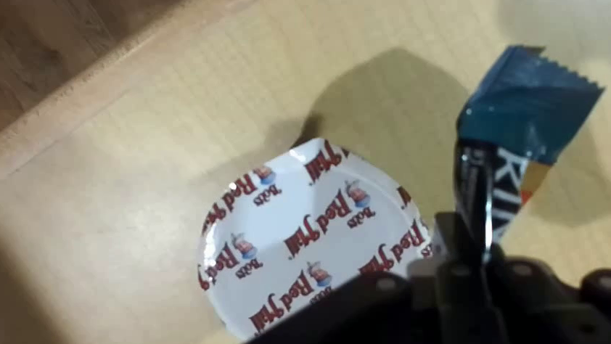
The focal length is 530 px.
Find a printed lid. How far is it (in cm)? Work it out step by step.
Position in the image: (314, 223)
Endpoints: (198, 272), (403, 189)
Apparent size = √((403 - 198)² + (272 - 189)²) = 221 px
True size ≈ 9.2 cm
Distance from the camera = focal length × true size / apparent size = 530 × 9.2 / 221 = 22.1 cm
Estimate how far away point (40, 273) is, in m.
0.308
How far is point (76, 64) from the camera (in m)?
1.016
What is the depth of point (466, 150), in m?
0.146
